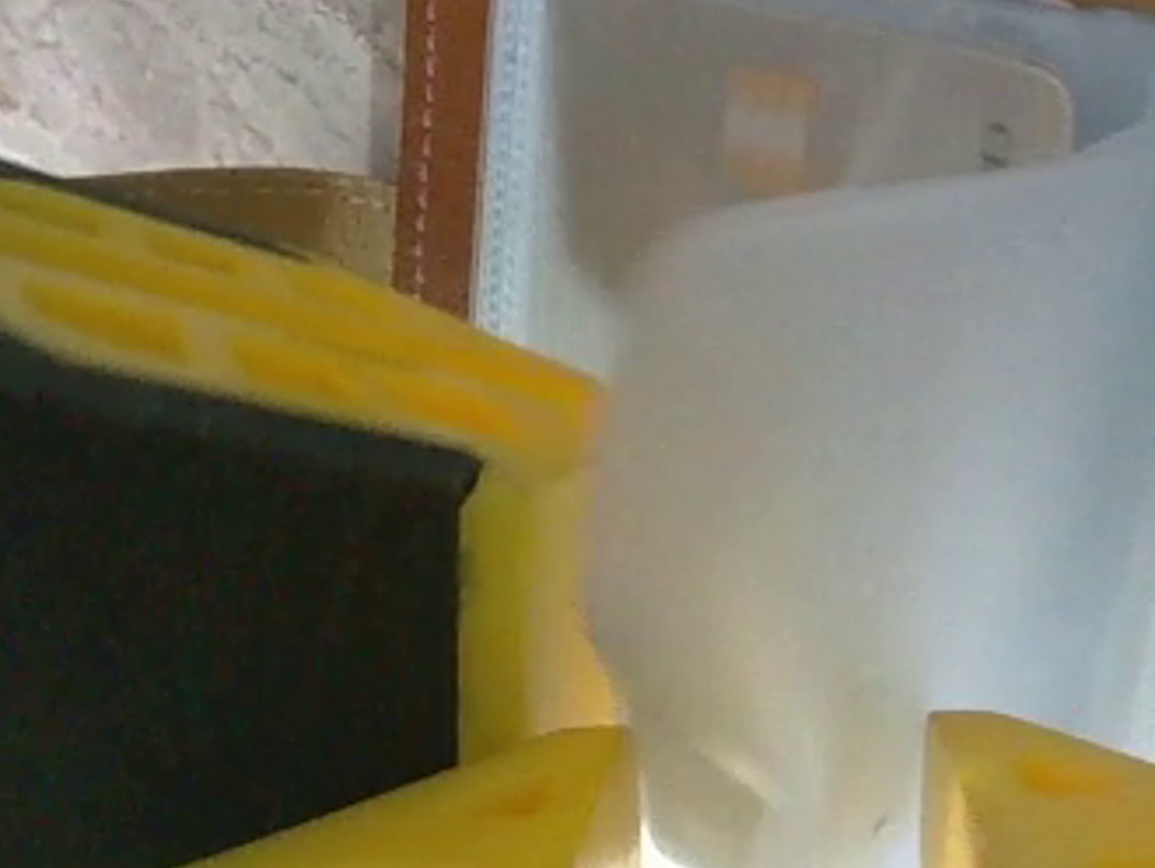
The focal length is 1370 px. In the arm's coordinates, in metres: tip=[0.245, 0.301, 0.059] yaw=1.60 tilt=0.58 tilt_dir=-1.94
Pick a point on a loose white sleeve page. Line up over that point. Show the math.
Loose white sleeve page: pixel (869, 477)
Spot straight below the gripper: (823, 744)
Offset right in the image ~ 0.001 m
Offset up in the image ~ 0.019 m
Image right, in the arm's axes = (cos(yaw), sin(yaw)) = (cos(1.60), sin(1.60)) = (-0.029, 1.000)
Image up, in the arm's axes = (-sin(yaw), cos(yaw)) = (-1.000, -0.029)
Move = offset right * image right + offset up * image up = 0.001 * (-0.029, 1.000) + 0.019 * (-1.000, -0.029) = (-0.019, 0.000) m
Goal = tip + move = (0.245, 0.301) + (-0.019, 0.000) = (0.226, 0.301) m
Distance to move = sqrt((-0.019)**2 + 0.000**2) = 0.019 m
Lined up to begin with (within 0.02 m)? 0.019 < 0.02, so yes
